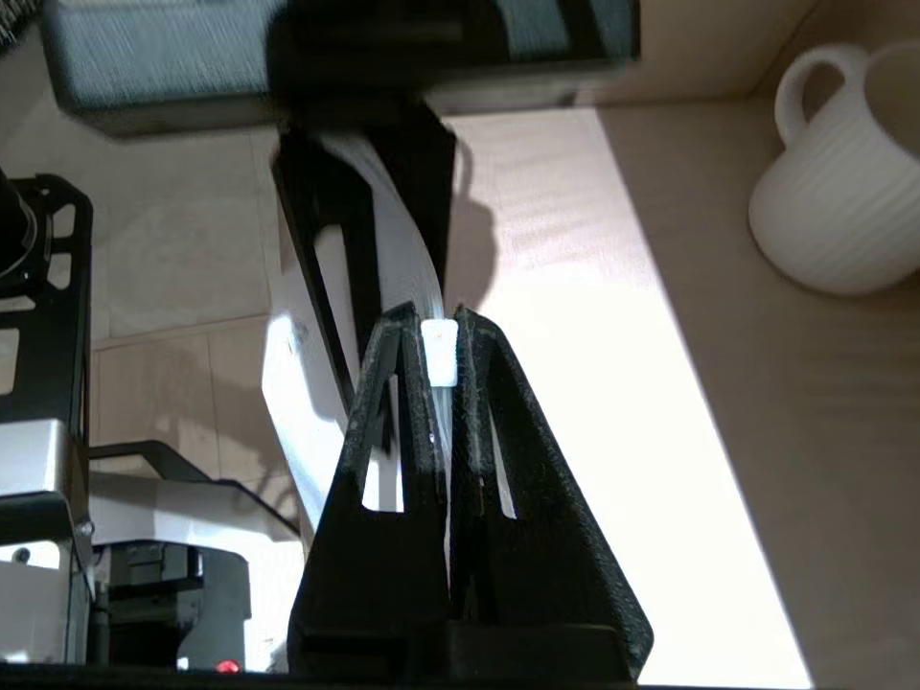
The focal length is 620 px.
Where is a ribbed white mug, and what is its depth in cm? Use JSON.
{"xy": [869, 172], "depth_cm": 27.6}
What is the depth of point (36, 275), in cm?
48.3
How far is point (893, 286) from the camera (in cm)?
34.3
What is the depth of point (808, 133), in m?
0.310
